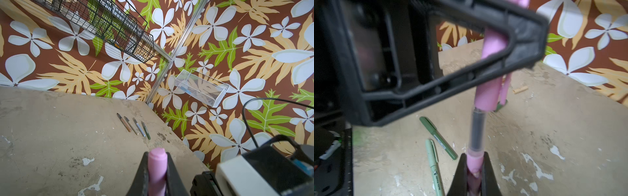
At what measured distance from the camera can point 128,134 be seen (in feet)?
1.572

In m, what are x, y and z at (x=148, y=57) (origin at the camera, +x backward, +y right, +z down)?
(-0.726, -0.054, -0.246)

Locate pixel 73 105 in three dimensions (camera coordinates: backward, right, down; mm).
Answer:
(-439, -330, 34)

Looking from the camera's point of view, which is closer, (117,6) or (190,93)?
(117,6)

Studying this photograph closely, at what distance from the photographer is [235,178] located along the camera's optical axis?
7.6 centimetres

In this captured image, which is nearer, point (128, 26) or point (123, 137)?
point (123, 137)

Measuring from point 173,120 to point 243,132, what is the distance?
41.7cm

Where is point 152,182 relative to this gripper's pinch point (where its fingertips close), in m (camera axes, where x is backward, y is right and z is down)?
(0.019, -0.002, 0.004)

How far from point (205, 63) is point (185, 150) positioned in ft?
1.740

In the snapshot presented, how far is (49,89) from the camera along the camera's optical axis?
0.466 metres

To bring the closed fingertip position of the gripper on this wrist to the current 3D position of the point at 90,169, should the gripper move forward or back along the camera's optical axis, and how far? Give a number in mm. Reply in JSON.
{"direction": "forward", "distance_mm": 193}

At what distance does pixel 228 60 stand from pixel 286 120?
37.9 cm

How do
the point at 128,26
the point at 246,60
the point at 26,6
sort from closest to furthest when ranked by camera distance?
the point at 26,6, the point at 128,26, the point at 246,60

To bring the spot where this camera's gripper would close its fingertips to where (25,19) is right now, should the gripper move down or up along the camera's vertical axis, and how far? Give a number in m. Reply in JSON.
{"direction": "up", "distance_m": 0.271}

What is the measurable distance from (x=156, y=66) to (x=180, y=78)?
208 millimetres

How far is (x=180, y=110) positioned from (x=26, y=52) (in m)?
0.791

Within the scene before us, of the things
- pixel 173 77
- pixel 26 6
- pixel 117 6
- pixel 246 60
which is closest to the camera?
pixel 26 6

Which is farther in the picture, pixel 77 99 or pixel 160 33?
pixel 160 33

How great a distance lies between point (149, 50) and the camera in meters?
0.697

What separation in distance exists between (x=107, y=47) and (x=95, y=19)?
118 mm

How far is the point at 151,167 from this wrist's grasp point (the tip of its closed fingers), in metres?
0.020

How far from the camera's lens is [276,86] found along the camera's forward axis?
1.742 feet

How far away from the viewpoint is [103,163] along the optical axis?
31.8 centimetres

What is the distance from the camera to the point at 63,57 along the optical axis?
0.438 metres

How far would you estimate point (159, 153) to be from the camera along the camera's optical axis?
0.077 meters

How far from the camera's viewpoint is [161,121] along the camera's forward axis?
2.558 feet

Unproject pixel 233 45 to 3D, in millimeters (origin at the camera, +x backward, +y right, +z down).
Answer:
(-653, 456, -283)
